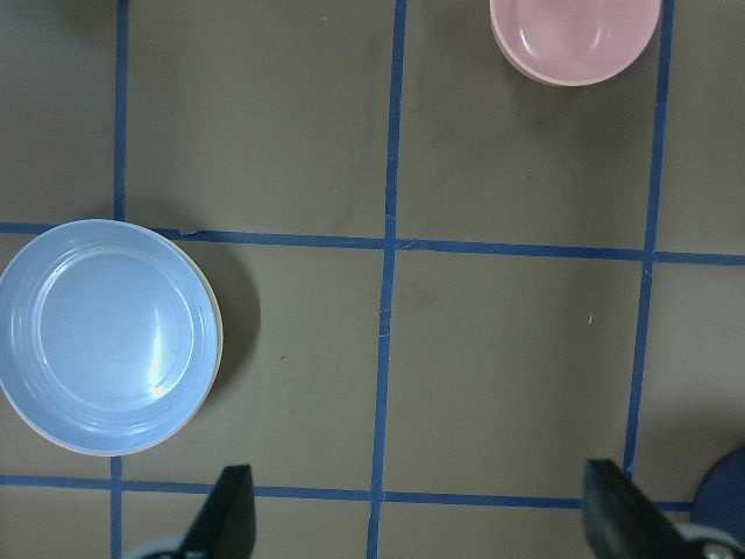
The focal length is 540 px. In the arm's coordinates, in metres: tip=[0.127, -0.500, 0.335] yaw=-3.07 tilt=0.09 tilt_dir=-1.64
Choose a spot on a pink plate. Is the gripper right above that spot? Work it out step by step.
Pink plate: at (560, 41)
Spot straight below the gripper: (385, 333)
Gap right in the picture ≈ 0.160 m
Gap up in the picture ≈ 0.256 m
Picture right, in the arm's axes = (cos(yaw), sin(yaw)) = (cos(-3.07), sin(-3.07)) = (-0.997, -0.072)
Picture up, in the arm's axes = (-sin(yaw), cos(yaw)) = (0.072, -0.997)
Move = gap right × picture right + gap up × picture up = 0.160 × (-0.997, -0.072) + 0.256 × (0.072, -0.997) = (-0.141, -0.267) m
New position = tip + move = (0.127, -0.500) + (-0.141, -0.267) = (-0.014, -0.767) m
Distance to move = √((-0.141)² + (-0.267)²) = 0.302 m
Lined up (within 0.02 m)? 0.302 ≥ 0.02, so no
